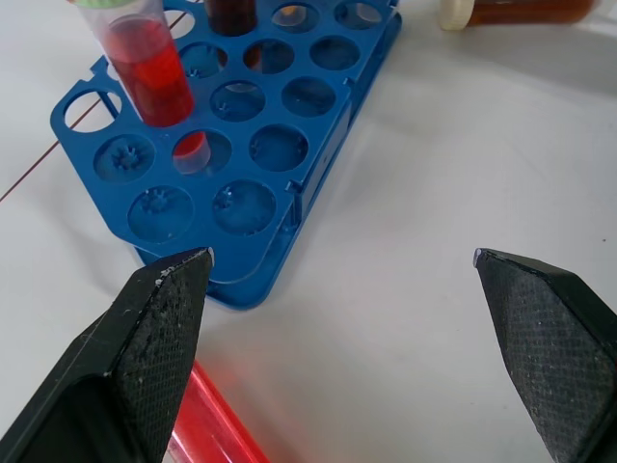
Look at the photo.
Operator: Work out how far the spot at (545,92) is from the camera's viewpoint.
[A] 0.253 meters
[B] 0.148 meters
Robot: [A] 0.253 meters
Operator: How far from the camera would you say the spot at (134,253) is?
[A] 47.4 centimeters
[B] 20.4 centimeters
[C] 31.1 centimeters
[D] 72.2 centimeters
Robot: [B] 20.4 centimeters
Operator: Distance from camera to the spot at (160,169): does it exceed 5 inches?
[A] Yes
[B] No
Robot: [A] Yes
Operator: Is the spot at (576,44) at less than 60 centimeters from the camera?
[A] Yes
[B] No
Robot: [A] Yes
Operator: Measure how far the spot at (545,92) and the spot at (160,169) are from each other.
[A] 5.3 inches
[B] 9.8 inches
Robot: [B] 9.8 inches
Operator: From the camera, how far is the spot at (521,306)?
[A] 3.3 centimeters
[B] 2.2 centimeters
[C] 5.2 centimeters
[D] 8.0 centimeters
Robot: [D] 8.0 centimeters
